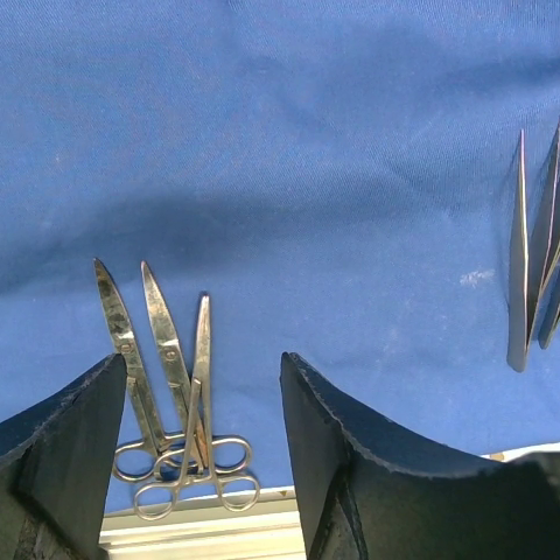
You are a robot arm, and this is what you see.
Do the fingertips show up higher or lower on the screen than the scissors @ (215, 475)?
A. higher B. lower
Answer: A.
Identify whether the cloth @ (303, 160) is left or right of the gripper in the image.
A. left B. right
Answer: B.
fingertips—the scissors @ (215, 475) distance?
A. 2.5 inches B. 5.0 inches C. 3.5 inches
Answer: B.
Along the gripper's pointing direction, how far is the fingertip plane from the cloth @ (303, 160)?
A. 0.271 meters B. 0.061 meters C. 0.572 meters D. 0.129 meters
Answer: B.
